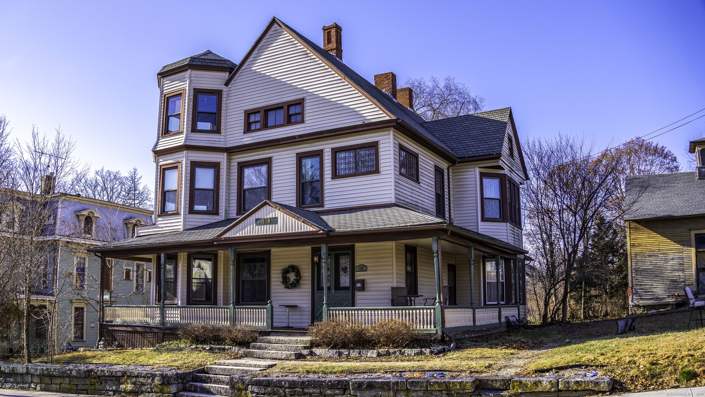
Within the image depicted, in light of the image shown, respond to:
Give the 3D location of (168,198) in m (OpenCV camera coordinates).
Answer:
(-6.52, 0.00, 20.09)

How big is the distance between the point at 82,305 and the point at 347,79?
2199 cm

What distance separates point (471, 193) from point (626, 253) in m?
13.2

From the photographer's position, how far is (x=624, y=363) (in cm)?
920

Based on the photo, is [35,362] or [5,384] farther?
[35,362]

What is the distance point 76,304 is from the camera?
1219 inches

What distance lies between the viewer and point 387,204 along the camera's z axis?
16828mm

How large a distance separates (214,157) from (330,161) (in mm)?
4513

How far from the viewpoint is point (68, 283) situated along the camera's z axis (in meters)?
28.2

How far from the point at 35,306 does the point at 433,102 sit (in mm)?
28723

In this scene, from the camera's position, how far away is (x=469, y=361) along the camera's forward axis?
11.4m

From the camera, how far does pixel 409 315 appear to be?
13953 mm

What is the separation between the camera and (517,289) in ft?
68.9

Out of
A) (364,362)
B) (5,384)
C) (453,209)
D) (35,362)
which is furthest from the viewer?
(453,209)

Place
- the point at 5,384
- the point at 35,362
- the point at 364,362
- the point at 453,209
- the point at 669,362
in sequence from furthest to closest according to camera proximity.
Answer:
the point at 453,209, the point at 35,362, the point at 5,384, the point at 364,362, the point at 669,362

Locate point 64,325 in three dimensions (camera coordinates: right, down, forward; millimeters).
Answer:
(-12212, 5407, 24125)

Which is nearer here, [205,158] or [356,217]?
[356,217]

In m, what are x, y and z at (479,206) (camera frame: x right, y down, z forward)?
(4.63, 0.28, 20.64)

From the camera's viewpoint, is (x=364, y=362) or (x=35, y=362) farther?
(x=35, y=362)

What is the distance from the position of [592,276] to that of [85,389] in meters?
20.7

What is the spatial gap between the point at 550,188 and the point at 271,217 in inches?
576

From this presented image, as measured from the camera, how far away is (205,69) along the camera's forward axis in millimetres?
20484

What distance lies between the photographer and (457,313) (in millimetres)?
14789
